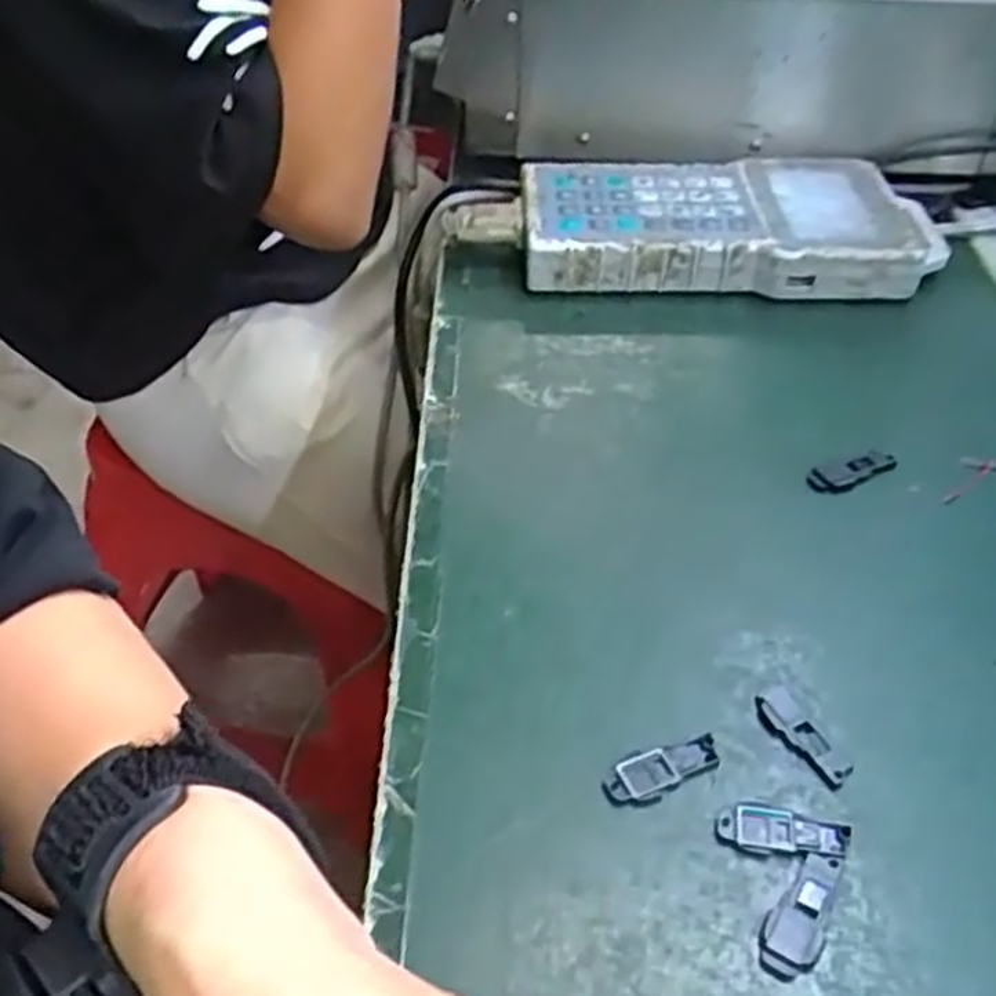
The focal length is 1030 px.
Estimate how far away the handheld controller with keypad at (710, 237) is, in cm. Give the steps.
Endpoints: (524, 242), (947, 242)
Real size ≈ 23.3 cm
Size in pixels = 947 - 524 = 423 px
Depth = focal length * real size / size in pixels = 1030 * 23.3 / 423 = 56.7 cm
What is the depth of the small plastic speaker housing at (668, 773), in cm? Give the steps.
Endpoints: (602, 788), (718, 756)
Real size ≈ 3.9 cm
Size in pixels = sqrt((718 - 602)^2 + (788 - 756)^2) = 120 px
Depth = focal length * real size / size in pixels = 1030 * 3.9 / 120 = 33.5 cm
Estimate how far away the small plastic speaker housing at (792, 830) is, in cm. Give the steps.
Endpoints: (715, 821), (849, 843)
Real size ≈ 4.2 cm
Size in pixels = sqrt((849 - 715)^2 + (843 - 821)^2) = 136 px
Depth = focal length * real size / size in pixels = 1030 * 4.2 / 136 = 31.8 cm
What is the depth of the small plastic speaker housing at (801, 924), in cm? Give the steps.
Endpoints: (813, 853), (783, 979)
Real size ≈ 3.8 cm
Size in pixels = sqrt((813 - 783)^2 + (979 - 853)^2) = 130 px
Depth = focal length * real size / size in pixels = 1030 * 3.8 / 130 = 30.1 cm
